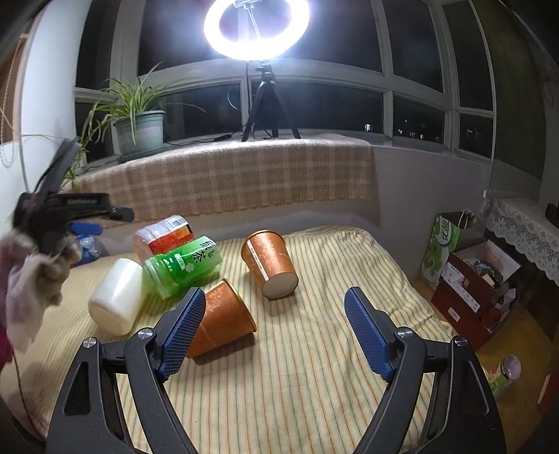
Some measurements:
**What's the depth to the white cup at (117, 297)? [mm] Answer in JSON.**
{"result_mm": 205}

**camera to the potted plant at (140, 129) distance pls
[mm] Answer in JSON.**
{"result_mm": 403}

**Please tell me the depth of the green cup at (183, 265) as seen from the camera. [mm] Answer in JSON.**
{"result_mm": 288}

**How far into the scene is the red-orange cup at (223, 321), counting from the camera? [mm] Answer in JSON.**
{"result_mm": 196}

